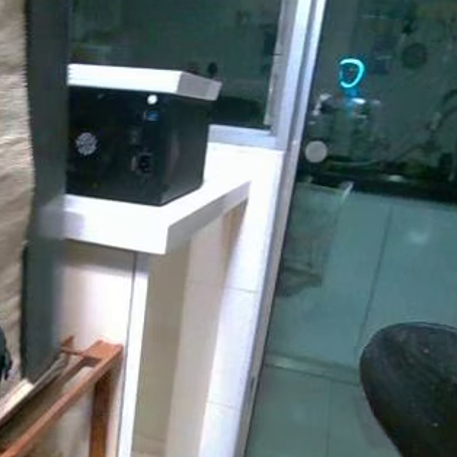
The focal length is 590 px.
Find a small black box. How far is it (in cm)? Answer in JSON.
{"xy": [138, 138], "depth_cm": 70.7}
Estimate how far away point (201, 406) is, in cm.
110.3
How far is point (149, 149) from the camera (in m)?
0.708
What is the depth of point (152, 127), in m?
0.699
